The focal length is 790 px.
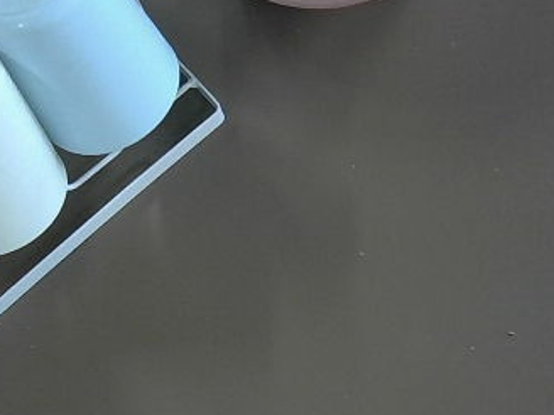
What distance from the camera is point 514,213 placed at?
0.435m

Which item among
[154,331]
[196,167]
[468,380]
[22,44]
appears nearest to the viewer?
[22,44]

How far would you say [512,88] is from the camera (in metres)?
0.459

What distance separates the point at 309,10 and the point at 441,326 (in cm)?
20.8

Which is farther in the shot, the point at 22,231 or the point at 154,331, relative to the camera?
the point at 154,331

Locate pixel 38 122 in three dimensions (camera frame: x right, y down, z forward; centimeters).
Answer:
(-11.0, -3.9, 36.6)

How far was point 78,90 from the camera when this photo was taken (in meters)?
0.348

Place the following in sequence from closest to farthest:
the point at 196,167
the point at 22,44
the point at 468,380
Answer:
the point at 22,44, the point at 468,380, the point at 196,167

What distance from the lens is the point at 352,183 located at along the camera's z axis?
0.452 metres

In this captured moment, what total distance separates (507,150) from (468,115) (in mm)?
30

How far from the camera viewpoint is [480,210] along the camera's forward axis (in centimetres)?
43.8

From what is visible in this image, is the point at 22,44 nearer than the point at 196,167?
Yes

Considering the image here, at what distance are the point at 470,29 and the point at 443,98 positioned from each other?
47 mm

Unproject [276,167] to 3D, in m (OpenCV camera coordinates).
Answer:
(0.000, -0.023, 0.460)

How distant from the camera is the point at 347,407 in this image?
41.2cm

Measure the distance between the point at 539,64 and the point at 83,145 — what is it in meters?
0.262

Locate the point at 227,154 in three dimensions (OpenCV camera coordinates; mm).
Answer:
(-29, -31, 467)

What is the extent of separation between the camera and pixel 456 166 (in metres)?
0.448

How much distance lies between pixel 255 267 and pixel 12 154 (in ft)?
0.508

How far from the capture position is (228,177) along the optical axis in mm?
462

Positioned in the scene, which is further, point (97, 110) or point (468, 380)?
point (468, 380)

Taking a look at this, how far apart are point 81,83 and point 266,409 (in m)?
0.193

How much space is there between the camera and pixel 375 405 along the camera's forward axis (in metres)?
0.410
